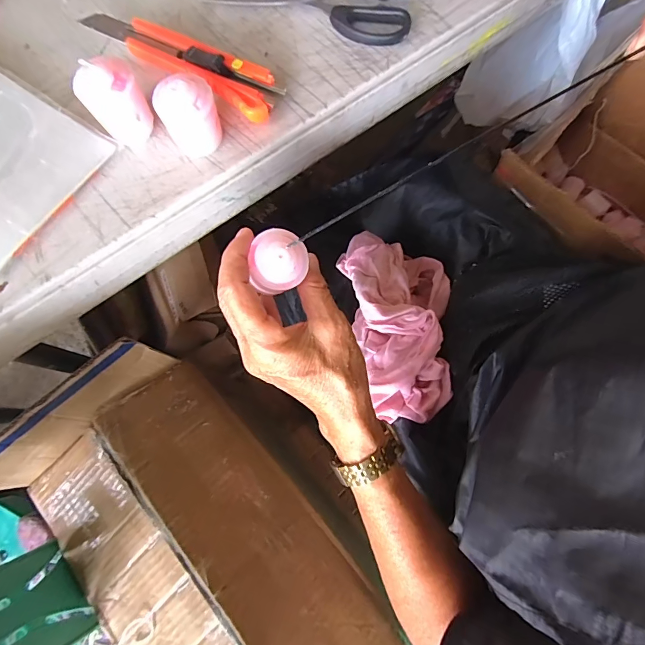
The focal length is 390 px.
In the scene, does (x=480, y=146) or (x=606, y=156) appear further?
(x=480, y=146)

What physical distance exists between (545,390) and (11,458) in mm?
507

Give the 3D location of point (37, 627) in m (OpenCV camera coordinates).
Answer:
(-0.266, 0.285, 0.359)

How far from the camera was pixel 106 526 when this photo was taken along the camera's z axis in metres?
0.44

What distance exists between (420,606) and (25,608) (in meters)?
0.37

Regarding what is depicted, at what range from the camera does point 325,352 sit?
0.773 ft

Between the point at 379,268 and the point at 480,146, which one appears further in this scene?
the point at 480,146

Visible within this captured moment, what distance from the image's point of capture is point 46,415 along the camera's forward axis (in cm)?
39.8

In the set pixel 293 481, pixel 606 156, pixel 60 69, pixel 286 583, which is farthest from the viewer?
pixel 606 156

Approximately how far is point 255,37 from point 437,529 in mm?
399

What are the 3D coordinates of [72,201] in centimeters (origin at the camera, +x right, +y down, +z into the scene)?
(-17.8, -8.6, 27.4)

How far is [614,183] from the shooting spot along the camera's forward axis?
0.68 m

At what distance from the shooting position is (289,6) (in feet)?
1.03

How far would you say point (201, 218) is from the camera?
0.30 m

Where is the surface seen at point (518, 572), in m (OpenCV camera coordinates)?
(0.094, 0.120, 0.186)

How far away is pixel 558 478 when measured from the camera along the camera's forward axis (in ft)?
0.59

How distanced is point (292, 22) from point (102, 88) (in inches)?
6.42

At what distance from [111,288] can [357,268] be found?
23.5 centimetres

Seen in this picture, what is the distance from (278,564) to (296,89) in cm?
44.4

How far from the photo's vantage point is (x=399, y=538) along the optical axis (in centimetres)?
25.3

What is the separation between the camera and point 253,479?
1.460 feet

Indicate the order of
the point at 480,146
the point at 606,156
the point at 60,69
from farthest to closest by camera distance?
the point at 480,146, the point at 606,156, the point at 60,69
